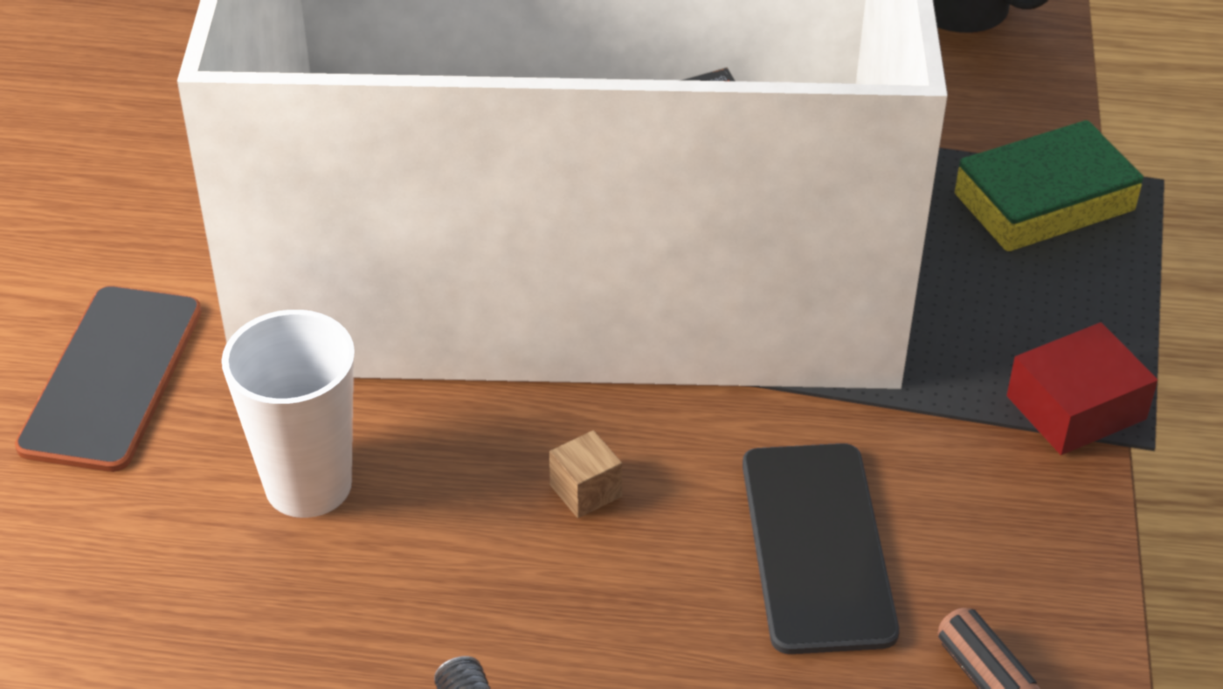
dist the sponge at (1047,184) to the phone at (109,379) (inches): 23.5
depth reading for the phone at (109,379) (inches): 46.3
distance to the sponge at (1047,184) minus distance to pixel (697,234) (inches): 6.7
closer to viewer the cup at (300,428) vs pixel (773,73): cup at (300,428)
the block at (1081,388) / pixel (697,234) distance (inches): 9.5
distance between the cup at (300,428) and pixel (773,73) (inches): 19.3
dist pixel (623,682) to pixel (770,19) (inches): 20.3
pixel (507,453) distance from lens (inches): 45.1
